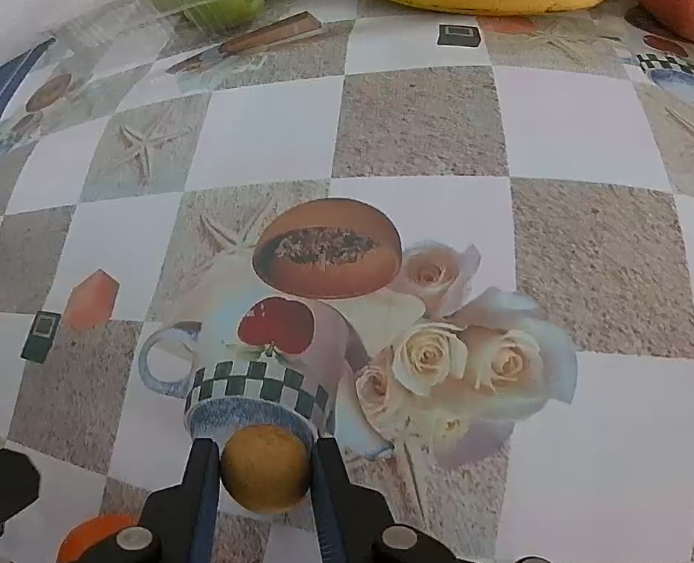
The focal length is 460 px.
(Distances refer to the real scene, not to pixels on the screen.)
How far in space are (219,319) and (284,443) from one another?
0.061m

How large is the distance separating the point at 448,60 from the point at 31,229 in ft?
0.751

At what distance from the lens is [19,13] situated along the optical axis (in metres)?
0.336

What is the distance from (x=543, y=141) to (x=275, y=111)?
0.115m

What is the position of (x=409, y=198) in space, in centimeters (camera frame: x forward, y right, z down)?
(16.1, 2.3, -2.9)

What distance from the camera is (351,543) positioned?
0.075 metres

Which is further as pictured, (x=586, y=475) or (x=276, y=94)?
(x=276, y=94)

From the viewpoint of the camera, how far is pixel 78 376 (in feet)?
0.522

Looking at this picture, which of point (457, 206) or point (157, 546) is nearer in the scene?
point (157, 546)

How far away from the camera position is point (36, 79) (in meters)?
0.316

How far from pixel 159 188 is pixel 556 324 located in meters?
0.170

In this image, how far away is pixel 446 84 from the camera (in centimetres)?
18.2

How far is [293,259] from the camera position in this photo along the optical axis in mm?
161

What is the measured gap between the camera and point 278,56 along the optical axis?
0.714ft

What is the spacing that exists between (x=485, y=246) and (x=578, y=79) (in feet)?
0.329

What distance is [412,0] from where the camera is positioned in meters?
0.205

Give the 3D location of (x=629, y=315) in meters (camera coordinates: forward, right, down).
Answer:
(0.126, 0.091, 0.008)

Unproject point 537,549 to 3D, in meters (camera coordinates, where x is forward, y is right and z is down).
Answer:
(0.103, 0.056, 0.070)

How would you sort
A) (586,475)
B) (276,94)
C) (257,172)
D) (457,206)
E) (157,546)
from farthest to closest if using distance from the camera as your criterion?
(276,94), (257,172), (457,206), (586,475), (157,546)

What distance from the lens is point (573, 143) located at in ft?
0.513

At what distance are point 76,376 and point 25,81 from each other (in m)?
0.341

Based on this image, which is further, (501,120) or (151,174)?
(151,174)

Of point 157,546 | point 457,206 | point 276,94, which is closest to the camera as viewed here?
point 157,546
